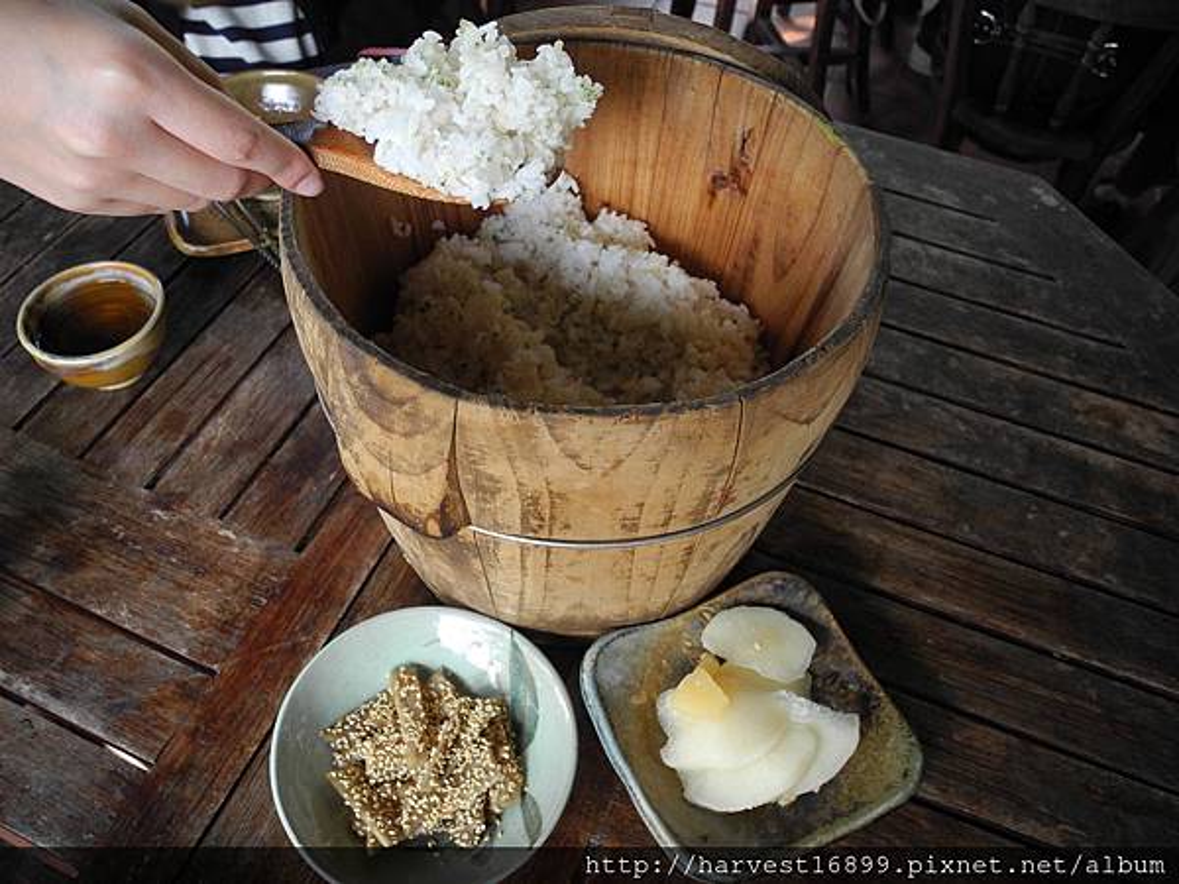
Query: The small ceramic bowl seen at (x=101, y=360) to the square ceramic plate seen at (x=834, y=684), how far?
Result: Close to 41.2 centimetres.
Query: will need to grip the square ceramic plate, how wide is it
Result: Looks like 12.5 centimetres.
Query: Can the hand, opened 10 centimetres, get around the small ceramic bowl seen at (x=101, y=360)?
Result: yes
